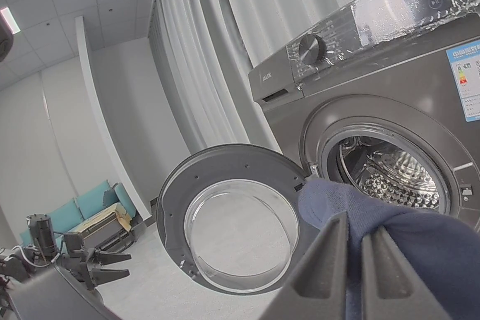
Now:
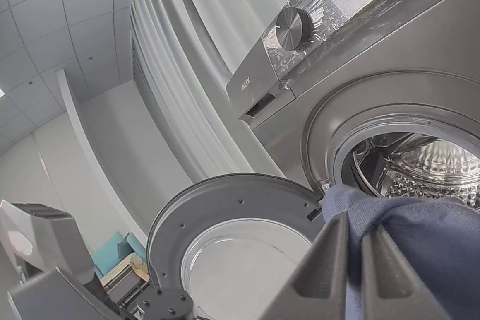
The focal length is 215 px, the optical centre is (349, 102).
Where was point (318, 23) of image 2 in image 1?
[330, 51]
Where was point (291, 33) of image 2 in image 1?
[310, 53]
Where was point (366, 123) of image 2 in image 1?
[351, 125]
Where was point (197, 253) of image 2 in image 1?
[200, 204]
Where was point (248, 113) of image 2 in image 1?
[264, 99]
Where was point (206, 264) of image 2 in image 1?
[207, 211]
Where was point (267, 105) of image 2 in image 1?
[280, 96]
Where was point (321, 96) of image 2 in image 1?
[323, 100]
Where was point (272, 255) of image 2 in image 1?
[261, 212]
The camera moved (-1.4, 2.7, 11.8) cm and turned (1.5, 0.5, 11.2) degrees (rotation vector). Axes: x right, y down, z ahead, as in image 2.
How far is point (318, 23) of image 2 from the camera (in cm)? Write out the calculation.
Same point in image 1: (330, 51)
Lens distortion: small
With the camera's turn undone = (330, 51) rotated by (-1.5, -0.5, -11.2) degrees = (319, 62)
Parallax in y = 62 - 23 = 39 px
Pixels from centre = 62 - 102 = -40 px
Depth = (focal length * move down - pixels from centre * move ahead) / parallax = (215 * 2.7 - (-40) * 11.8) / 39 = (580.5 - (-472)) / 39 = 1052.5 / 39 = 27.0 cm
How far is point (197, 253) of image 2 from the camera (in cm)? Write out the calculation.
Same point in image 1: (200, 204)
Lens distortion: too large to triangulate
Depth ≈ 30.2 cm
